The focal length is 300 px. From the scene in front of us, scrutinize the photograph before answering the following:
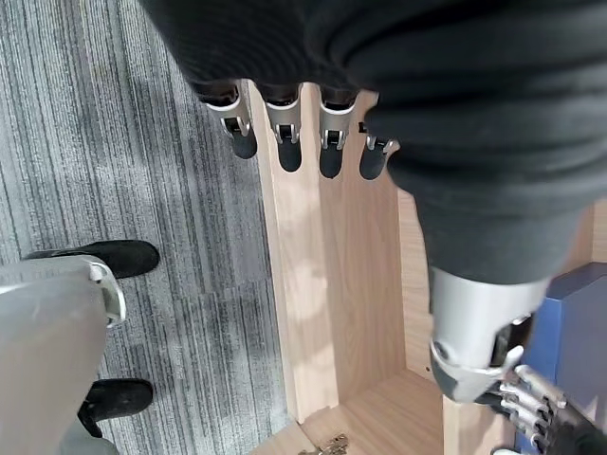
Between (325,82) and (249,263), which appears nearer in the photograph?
(325,82)

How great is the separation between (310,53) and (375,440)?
2.244 feet

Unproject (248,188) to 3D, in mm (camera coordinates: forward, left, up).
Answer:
(625, 129, 118)

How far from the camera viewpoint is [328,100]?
0.129 meters

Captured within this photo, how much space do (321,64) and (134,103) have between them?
579mm

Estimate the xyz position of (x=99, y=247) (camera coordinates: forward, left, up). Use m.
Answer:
(0.494, 0.349, -0.006)

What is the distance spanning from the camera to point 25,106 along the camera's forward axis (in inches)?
17.77

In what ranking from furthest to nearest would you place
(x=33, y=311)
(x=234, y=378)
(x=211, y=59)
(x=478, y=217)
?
(x=234, y=378) → (x=33, y=311) → (x=211, y=59) → (x=478, y=217)

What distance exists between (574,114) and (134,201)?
0.601 metres

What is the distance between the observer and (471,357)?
0.238 feet

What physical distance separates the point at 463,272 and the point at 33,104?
0.643 m

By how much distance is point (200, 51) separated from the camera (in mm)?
74

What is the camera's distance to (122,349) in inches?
21.23

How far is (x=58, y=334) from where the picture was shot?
181 millimetres

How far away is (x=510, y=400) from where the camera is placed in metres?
0.286

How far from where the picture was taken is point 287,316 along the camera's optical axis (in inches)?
24.45

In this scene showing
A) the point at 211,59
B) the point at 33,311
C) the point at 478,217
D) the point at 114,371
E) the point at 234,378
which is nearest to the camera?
the point at 478,217

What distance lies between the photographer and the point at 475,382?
78mm

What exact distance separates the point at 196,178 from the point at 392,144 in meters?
0.501

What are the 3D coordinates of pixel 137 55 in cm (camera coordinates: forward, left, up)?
(51.4, 29.8, 32.5)

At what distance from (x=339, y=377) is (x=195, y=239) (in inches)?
17.21

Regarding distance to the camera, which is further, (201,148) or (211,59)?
(201,148)

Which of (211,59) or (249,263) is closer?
(211,59)
